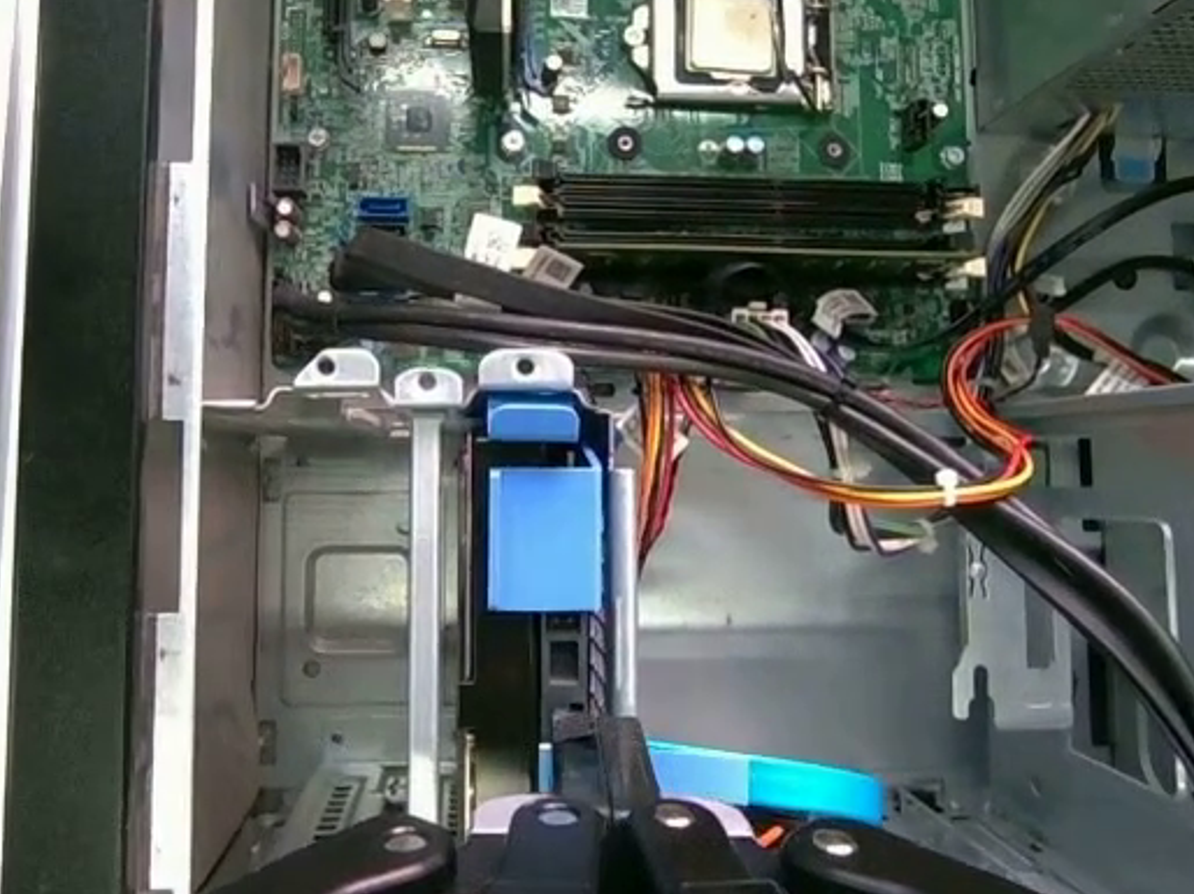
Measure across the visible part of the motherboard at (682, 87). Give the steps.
Actual size ~ 24.5 cm
Edge pixels: (275, 87), (965, 87)
Apparent size = 965 - 275 = 690 px
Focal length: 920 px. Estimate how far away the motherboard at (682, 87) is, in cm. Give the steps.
Distance from the camera = focal length * actual size / apparent size = 920 * 24.5 / 690 = 32.7 cm
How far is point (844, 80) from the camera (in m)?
0.33
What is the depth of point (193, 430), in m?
0.15
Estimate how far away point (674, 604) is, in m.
0.32
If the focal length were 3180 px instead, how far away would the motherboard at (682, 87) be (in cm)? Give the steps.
Distance from the camera = focal length * actual size / apparent size = 3180 * 24.5 / 690 = 112.9 cm
